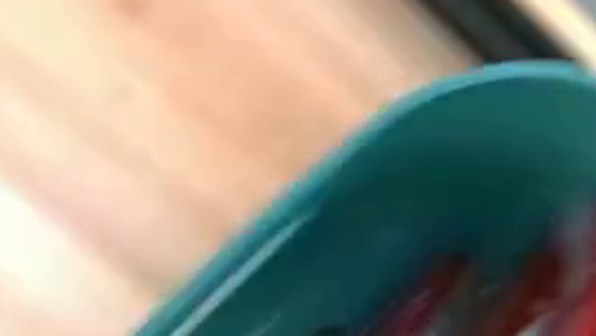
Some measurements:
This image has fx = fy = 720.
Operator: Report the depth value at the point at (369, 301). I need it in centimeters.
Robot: 23
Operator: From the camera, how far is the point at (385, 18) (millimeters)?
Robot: 248
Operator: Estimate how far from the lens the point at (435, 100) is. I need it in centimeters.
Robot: 13
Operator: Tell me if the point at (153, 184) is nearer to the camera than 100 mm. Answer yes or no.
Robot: no
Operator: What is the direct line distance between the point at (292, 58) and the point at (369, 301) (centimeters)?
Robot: 8
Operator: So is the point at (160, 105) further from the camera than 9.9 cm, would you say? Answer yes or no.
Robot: yes
